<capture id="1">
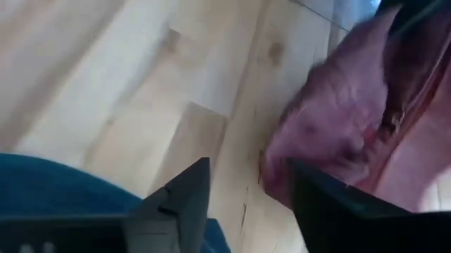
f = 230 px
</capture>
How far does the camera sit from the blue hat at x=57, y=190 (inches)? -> 5.4
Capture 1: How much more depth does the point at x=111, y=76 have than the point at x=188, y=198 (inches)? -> 4.6
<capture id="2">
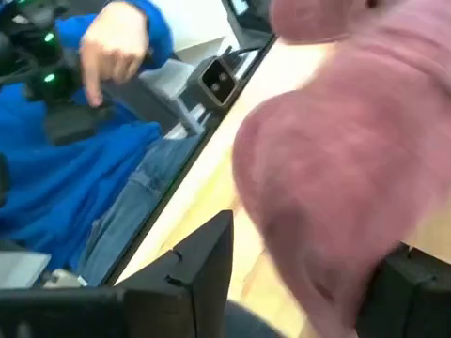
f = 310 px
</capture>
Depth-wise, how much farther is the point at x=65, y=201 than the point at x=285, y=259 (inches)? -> 22.2
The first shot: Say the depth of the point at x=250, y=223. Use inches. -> 7.1
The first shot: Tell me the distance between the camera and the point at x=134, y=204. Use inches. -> 6.1
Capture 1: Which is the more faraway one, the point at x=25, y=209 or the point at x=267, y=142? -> point at x=267, y=142
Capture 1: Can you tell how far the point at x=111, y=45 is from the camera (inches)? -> 7.5
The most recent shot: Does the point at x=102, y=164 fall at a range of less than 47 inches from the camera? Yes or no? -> yes
